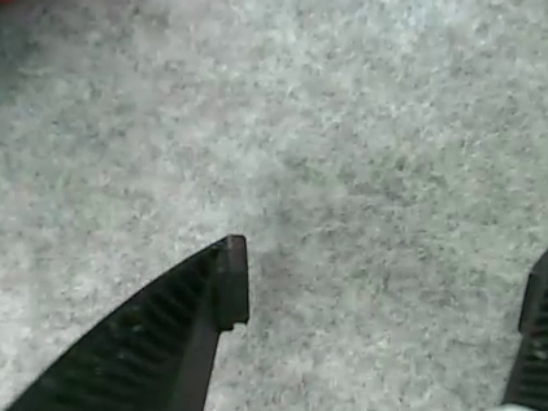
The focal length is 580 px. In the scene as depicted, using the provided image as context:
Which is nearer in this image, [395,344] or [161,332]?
[161,332]

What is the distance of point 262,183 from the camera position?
0.514ft

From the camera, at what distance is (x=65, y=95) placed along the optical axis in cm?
15.7

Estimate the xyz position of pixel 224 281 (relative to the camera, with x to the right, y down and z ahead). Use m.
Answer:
(-0.010, 0.016, 0.121)

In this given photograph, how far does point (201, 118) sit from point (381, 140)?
0.157ft

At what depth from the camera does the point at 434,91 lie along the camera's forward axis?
15.1cm

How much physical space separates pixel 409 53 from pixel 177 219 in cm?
7.6

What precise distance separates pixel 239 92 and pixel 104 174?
43mm

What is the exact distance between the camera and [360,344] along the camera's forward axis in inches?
6.29

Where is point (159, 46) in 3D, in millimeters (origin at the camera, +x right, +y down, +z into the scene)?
(-31, -42, 154)

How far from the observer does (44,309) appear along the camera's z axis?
0.537 ft

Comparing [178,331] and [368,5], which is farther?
[368,5]

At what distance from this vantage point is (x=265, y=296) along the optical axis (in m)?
0.160

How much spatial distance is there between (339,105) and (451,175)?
3.5 centimetres

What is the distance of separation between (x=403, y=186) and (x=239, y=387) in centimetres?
7.0

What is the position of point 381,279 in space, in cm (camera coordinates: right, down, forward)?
(2.9, 2.0, 15.7)

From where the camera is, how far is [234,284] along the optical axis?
0.123 m

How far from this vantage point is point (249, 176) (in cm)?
15.7

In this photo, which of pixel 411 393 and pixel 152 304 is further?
pixel 411 393

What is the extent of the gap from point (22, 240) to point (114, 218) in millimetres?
26

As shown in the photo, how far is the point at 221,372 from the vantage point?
16.2 cm
